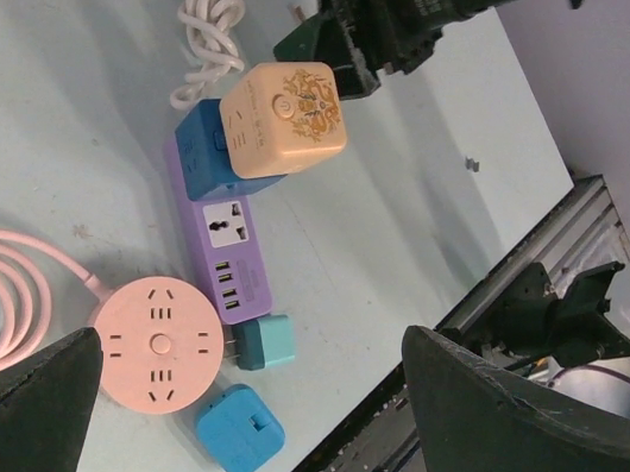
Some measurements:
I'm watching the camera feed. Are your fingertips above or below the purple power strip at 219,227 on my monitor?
Below.
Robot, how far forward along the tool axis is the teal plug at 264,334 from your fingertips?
Approximately 14.8 centimetres.
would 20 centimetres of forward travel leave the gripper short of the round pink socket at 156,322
No.
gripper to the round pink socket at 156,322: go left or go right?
Left.
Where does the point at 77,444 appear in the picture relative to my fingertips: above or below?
Below.
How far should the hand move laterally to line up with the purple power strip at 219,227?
2.8 centimetres to the left.
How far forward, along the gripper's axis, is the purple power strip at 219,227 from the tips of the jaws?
Approximately 20.6 centimetres.
